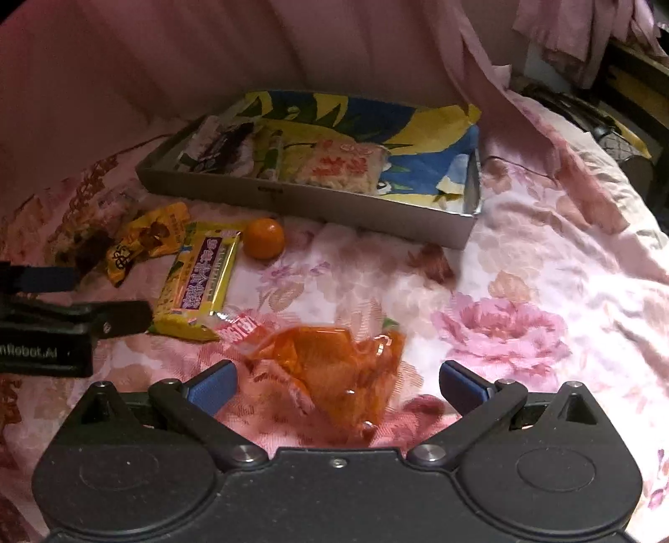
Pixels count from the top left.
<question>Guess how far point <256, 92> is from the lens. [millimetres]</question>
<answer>About 416 millimetres.</answer>
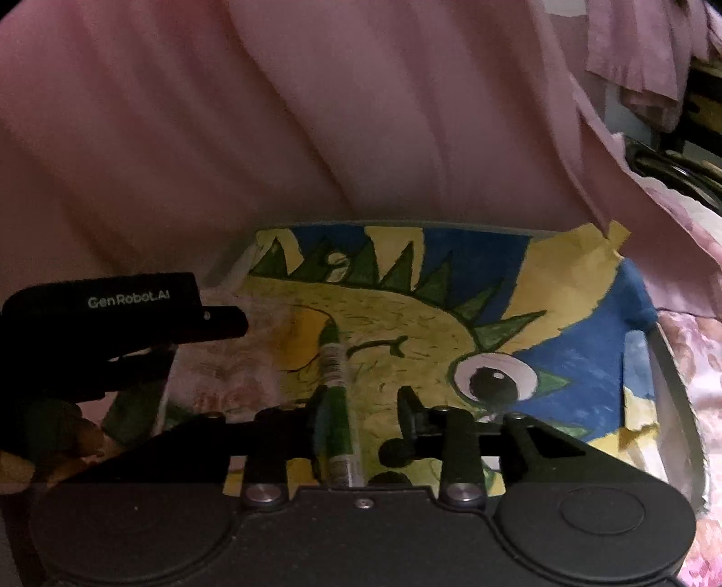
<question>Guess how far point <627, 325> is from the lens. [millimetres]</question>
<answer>About 188 millimetres.</answer>
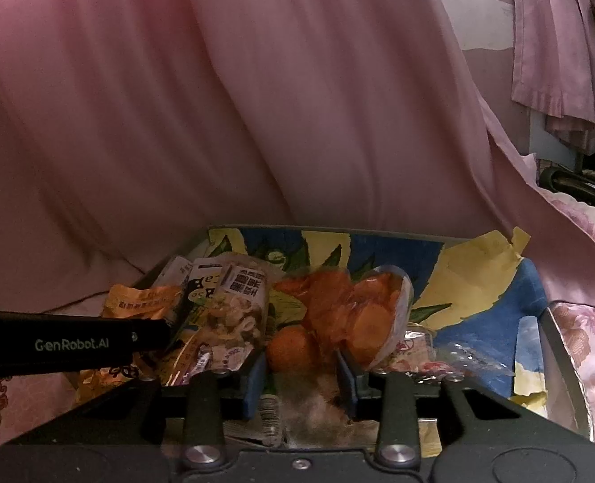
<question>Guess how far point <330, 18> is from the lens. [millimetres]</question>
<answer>About 306 millimetres.</answer>
